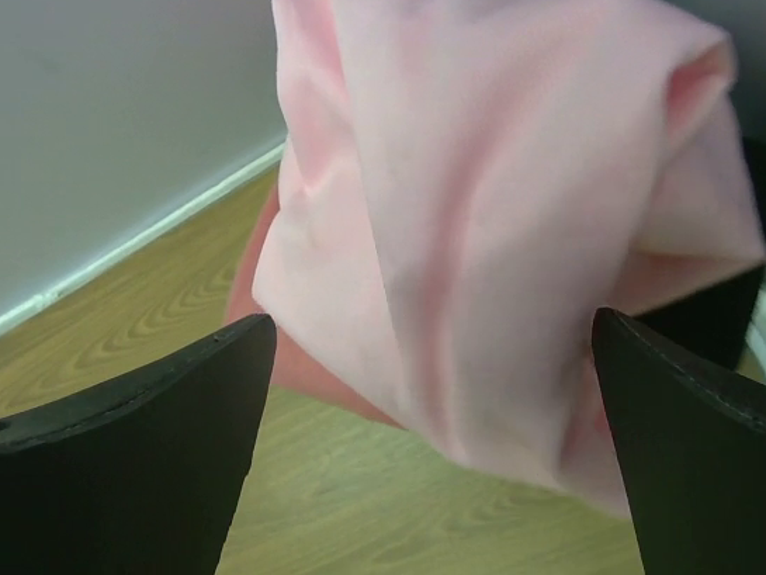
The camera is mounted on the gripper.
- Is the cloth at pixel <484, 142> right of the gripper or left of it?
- Right.
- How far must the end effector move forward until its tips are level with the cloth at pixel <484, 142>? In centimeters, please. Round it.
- 3 cm.
